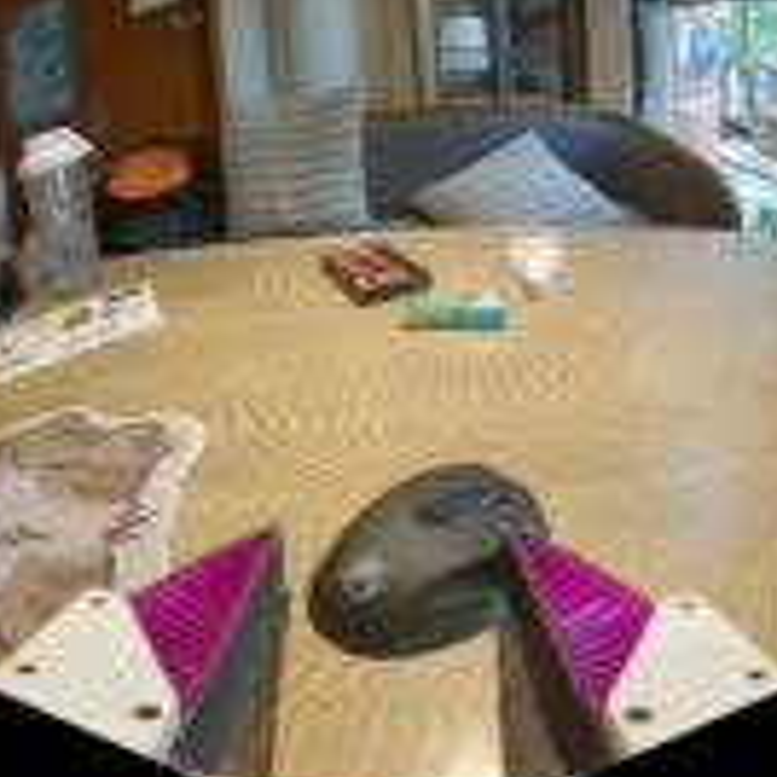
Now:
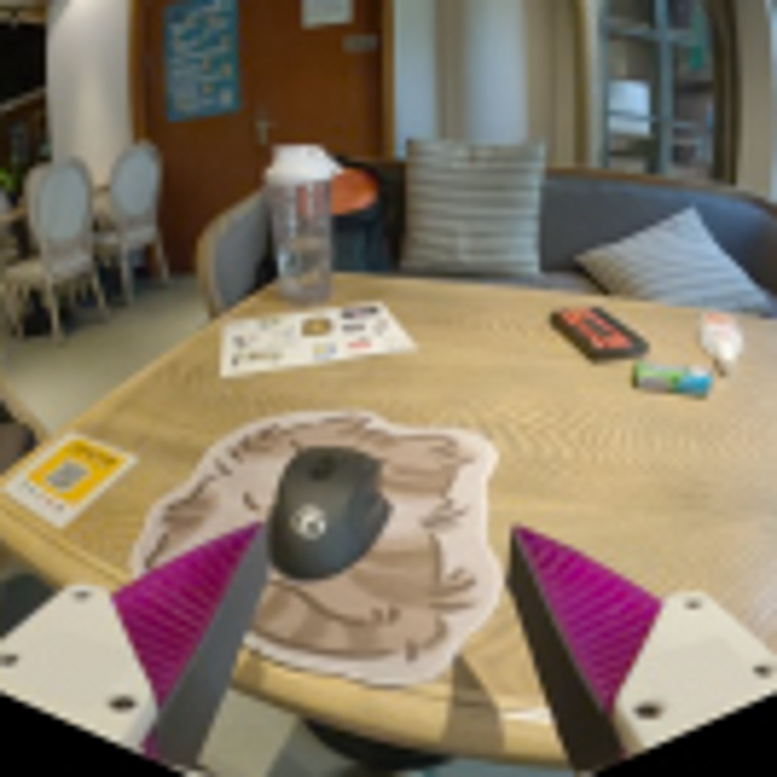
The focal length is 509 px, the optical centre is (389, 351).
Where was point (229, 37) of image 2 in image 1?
[61, 37]
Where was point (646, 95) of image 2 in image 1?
[482, 28]
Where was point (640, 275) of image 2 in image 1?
[475, 206]
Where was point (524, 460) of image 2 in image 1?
[238, 442]
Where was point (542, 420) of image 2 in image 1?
[275, 386]
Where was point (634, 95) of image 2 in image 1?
[469, 29]
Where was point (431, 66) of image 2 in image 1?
[260, 32]
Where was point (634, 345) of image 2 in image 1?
[414, 278]
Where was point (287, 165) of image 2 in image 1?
[36, 153]
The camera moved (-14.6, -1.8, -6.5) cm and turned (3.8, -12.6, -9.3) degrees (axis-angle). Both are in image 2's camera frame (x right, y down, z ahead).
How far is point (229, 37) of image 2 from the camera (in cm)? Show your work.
Same point in image 1: (61, 37)
Lens distortion: too large to triangulate
Depth ~ 273.4 cm
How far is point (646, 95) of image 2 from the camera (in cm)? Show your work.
Same point in image 1: (482, 28)
Lens distortion: too large to triangulate
Depth ~ 204.7 cm
